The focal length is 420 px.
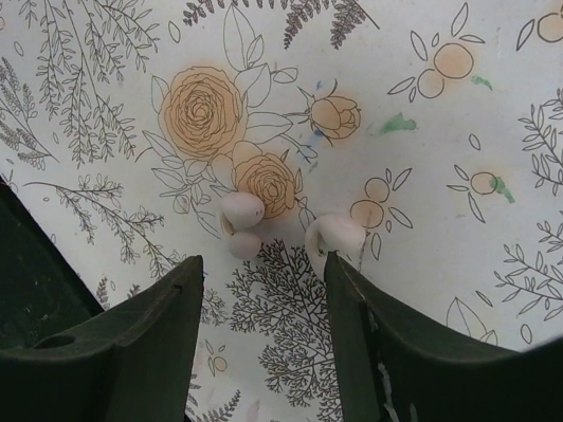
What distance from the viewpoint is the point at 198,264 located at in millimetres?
138

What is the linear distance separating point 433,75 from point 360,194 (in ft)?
0.160

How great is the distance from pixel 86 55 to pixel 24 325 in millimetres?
163

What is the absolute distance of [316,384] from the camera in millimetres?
183

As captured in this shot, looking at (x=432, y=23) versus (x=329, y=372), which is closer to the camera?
(x=432, y=23)

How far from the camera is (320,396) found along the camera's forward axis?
18.4 cm

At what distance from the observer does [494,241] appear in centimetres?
14.9

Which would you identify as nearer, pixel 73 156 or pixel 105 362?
pixel 105 362

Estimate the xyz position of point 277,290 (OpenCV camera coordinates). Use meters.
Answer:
(-0.002, 0.034, 0.180)

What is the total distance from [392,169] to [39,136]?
0.173 meters

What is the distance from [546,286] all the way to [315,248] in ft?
0.271

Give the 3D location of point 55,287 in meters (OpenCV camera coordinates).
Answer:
(-0.128, 0.043, 0.229)

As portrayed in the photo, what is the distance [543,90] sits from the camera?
13.5 centimetres

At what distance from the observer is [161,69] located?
0.177 metres

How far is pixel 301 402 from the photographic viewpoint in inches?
7.38

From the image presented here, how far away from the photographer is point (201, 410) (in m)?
0.207

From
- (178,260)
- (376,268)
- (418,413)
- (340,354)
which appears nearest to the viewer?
(418,413)

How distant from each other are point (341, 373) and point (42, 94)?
18.9cm

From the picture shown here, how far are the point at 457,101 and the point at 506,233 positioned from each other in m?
0.049

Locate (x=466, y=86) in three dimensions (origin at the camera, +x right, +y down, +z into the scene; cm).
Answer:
(6.2, -4.2, 14.2)

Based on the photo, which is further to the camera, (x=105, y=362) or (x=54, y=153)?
(x=54, y=153)

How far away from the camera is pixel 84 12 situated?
184 millimetres

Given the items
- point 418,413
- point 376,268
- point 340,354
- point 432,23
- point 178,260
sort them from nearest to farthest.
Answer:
point 418,413 → point 340,354 → point 432,23 → point 376,268 → point 178,260
